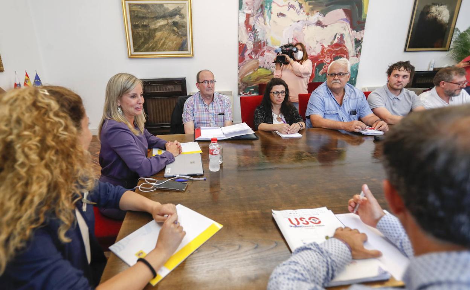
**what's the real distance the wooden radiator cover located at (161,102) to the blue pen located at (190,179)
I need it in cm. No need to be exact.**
Best guess: 278cm.

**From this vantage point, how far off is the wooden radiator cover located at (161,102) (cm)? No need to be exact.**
It's 406cm away.

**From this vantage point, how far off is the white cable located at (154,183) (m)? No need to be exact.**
About 1.44m from the camera.

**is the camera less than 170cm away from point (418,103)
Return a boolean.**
false

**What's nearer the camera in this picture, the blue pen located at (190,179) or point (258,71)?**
The blue pen located at (190,179) sits closer.

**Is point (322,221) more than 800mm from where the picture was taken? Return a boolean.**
true

